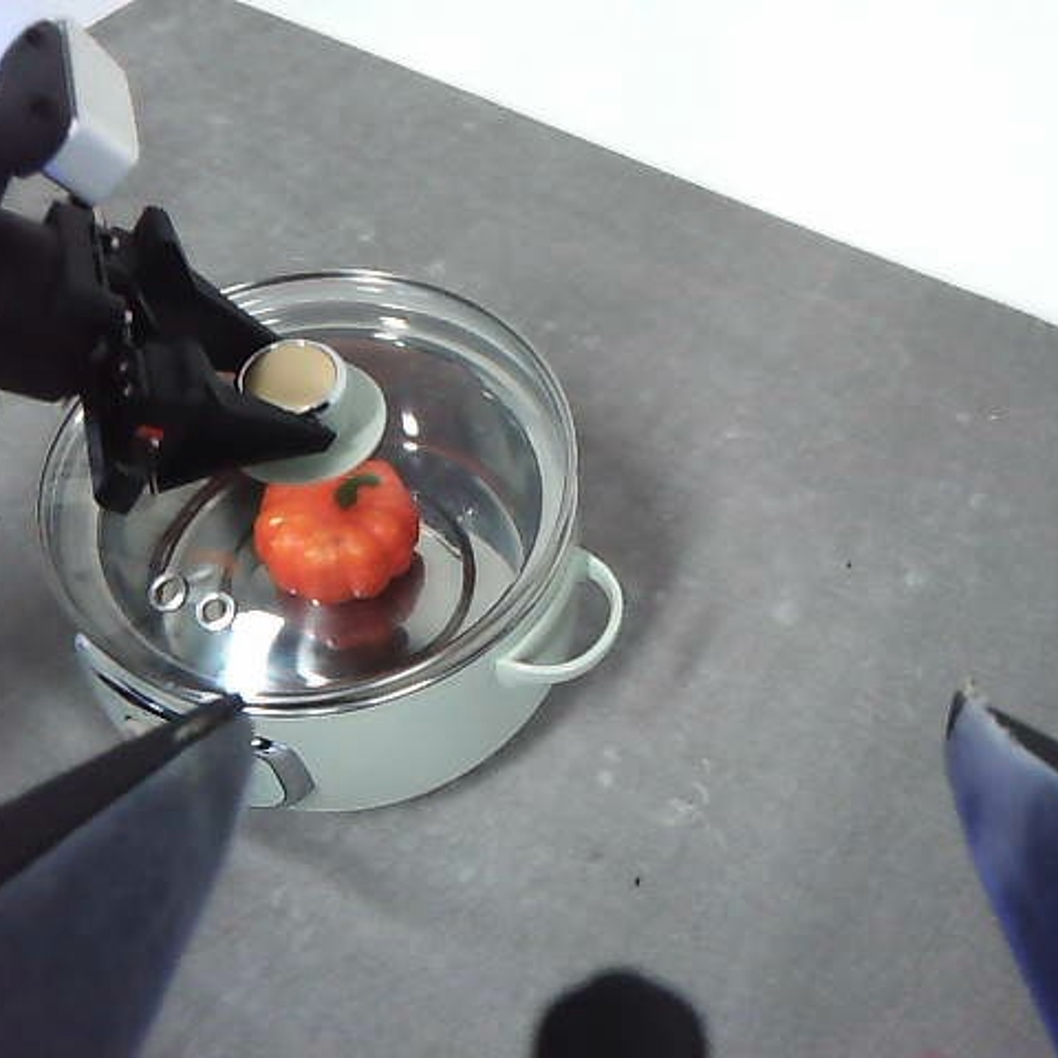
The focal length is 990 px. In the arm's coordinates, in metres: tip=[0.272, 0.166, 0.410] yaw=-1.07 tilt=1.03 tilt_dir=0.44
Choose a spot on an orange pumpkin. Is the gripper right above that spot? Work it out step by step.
Orange pumpkin: pixel (338, 532)
Going straight down, the gripper lands: below the image
Gap right in the image: about -0.099 m
Gap up in the image: about 0.233 m
Image right, in the arm's axes = (cos(yaw), sin(yaw)) = (cos(-1.07), sin(-1.07)) = (0.480, -0.877)
Image up, in the arm's axes = (-sin(yaw), cos(yaw)) = (0.877, 0.480)
Move = gap right * image right + gap up * image up = -0.099 * (0.480, -0.877) + 0.233 * (0.877, 0.480) = (0.157, 0.199) m
New position = tip + move = (0.272, 0.166) + (0.157, 0.199) = (0.429, 0.365) m
Length of the move = sqrt(0.157^2 + 0.199^2) = 0.253 m
Lined up (within 0.02 m)? 0.253 >= 0.02, so no
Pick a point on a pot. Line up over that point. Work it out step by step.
Pot: pixel (435, 706)
Going straight down, the gripper lands: below the image
Gap right in the image: about -0.041 m
Gap up in the image: about 0.139 m
Image right, in the arm's axes = (cos(yaw), sin(yaw)) = (cos(-1.07), sin(-1.07)) = (0.480, -0.877)
Image up, in the arm's axes = (-sin(yaw), cos(yaw)) = (0.877, 0.480)
Move = gap right * image right + gap up * image up = -0.041 * (0.480, -0.877) + 0.139 * (0.877, 0.480) = (0.102, 0.103) m
New position = tip + move = (0.272, 0.166) + (0.102, 0.103) = (0.374, 0.269) m
Length of the move = sqrt(0.102^2 + 0.103^2) = 0.145 m
Lined up before moving (within 0.02 m)? 0.145 >= 0.02, so no
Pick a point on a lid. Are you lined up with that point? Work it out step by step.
Lid: pixel (479, 441)
Going straight down, the gripper lands: below the image
Gap right in the image: about -0.036 m
Gap up in the image: about 0.300 m
Image right, in the arm's axes = (cos(yaw), sin(yaw)) = (cos(-1.07), sin(-1.07)) = (0.480, -0.877)
Image up, in the arm's axes = (-sin(yaw), cos(yaw)) = (0.877, 0.480)
Move = gap right * image right + gap up * image up = -0.036 * (0.480, -0.877) + 0.300 * (0.877, 0.480) = (0.246, 0.176) m
New position = tip + move = (0.272, 0.166) + (0.246, 0.176) = (0.518, 0.342) m
Length of the move = sqrt(0.246^2 + 0.176^2) = 0.302 m
Lined up (within 0.02 m)? 0.302 >= 0.02, so no
